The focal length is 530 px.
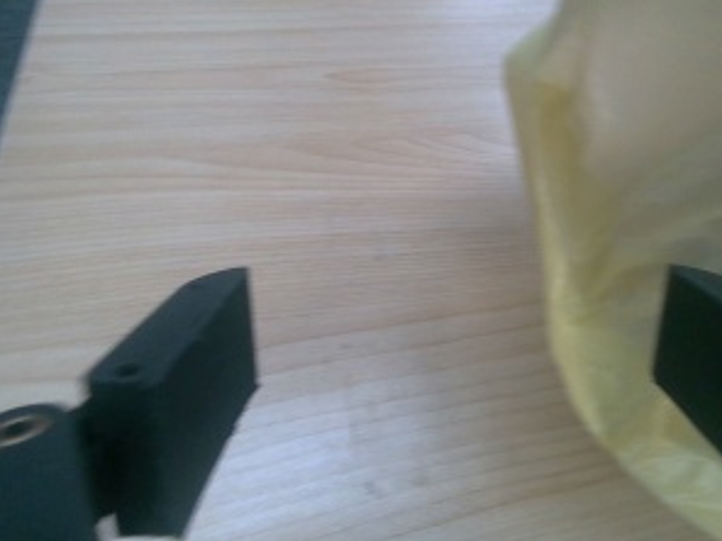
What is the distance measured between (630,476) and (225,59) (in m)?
0.289

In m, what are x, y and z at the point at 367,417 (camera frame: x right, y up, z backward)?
(0.003, -0.054, -0.195)

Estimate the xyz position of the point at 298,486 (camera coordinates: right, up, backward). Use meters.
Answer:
(-0.021, -0.073, -0.182)

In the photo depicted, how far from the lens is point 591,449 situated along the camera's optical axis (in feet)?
0.627

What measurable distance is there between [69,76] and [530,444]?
11.56 inches

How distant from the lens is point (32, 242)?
23.0 centimetres

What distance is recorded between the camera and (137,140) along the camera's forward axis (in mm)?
268

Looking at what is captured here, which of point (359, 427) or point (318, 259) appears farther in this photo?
point (318, 259)

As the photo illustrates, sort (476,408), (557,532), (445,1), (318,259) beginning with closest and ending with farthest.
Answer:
(557,532) → (476,408) → (318,259) → (445,1)

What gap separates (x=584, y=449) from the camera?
19.1 cm

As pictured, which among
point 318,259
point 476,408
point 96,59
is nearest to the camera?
point 476,408

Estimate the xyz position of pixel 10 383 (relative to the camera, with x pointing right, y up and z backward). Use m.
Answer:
(-0.124, -0.040, -0.196)

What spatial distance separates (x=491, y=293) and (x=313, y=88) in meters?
0.155

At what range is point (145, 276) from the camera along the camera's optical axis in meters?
0.223

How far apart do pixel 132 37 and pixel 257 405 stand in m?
0.239

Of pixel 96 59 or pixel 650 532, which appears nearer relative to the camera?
pixel 650 532

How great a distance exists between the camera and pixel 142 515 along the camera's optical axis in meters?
0.070

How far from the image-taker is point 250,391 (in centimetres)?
9.8

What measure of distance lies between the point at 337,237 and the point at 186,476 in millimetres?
172

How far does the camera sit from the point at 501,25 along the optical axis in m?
0.341

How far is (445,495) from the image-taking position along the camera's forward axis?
181 millimetres

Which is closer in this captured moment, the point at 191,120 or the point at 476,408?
the point at 476,408

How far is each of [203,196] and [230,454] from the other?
0.119 m
